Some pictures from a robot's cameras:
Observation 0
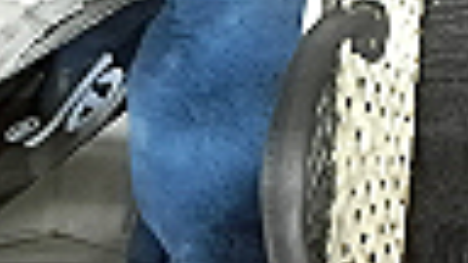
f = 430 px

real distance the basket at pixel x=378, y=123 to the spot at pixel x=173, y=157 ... 0.13 m.
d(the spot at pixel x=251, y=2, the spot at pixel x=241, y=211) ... 0.12 m.
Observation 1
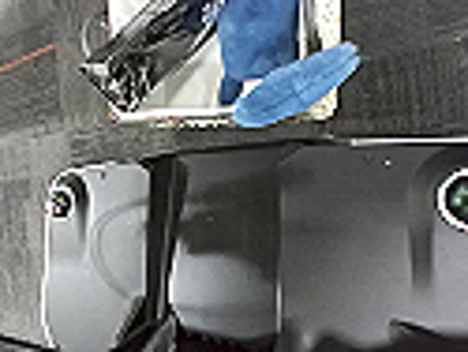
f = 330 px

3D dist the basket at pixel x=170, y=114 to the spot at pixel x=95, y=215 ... 0.20 m.
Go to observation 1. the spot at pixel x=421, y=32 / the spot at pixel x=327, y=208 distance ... 0.38 m.
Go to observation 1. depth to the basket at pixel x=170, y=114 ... 0.55 m.
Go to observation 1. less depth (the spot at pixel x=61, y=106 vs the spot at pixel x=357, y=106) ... The spot at pixel x=357, y=106.
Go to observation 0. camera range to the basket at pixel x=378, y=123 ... 0.25 m.
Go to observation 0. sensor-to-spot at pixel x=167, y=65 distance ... 0.26 m.
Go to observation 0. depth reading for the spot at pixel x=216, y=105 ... 0.25 m.
